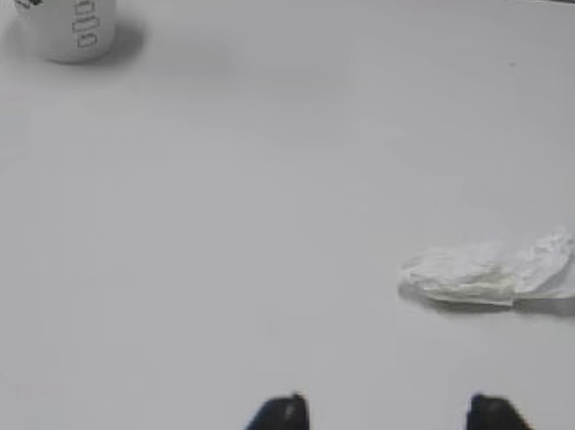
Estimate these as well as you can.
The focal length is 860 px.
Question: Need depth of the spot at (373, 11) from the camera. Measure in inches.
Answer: Estimated at 26.7 in.

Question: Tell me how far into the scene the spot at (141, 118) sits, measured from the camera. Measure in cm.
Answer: About 55.9 cm.

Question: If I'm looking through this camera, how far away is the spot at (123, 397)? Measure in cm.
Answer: Maybe 41.2 cm.

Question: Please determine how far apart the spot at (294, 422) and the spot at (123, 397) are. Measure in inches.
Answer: approx 12.6 in

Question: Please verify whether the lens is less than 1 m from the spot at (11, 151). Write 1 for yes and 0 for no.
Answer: 1

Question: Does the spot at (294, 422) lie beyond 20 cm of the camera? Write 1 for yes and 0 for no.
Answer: 0

